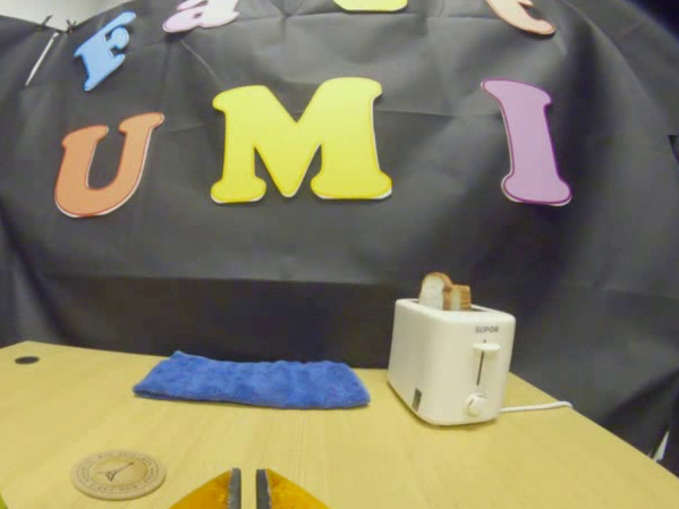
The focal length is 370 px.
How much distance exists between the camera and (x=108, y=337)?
682 millimetres

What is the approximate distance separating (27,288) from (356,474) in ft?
3.133

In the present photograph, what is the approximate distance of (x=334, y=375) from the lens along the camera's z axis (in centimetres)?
57.6

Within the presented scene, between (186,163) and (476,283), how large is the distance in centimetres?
65.8

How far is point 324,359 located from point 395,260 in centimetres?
25.6

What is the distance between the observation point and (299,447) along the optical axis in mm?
347

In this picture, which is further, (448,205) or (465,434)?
(448,205)

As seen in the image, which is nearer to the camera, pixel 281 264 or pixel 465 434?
pixel 465 434

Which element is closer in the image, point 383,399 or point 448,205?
point 383,399

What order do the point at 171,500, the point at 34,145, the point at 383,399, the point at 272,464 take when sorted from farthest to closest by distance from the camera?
1. the point at 34,145
2. the point at 383,399
3. the point at 272,464
4. the point at 171,500

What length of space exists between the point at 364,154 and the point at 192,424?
0.609m

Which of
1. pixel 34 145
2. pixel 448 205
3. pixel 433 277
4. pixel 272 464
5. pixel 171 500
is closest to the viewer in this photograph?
pixel 171 500

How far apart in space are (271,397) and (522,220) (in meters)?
0.574

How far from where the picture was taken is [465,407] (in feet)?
1.343

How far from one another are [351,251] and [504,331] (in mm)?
337

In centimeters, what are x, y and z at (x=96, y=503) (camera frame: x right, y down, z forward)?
(-18.7, 22.6, 17.4)

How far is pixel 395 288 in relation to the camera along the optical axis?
0.666m

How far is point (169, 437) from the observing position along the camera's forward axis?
32.7cm

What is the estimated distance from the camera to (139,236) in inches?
27.57

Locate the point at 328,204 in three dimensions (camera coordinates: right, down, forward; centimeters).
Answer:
(-1.9, -10.9, 69.4)

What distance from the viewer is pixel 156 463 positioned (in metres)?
0.260

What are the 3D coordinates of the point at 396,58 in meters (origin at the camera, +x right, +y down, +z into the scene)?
(0.158, -0.512, 0.709)

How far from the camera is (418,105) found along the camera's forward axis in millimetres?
686
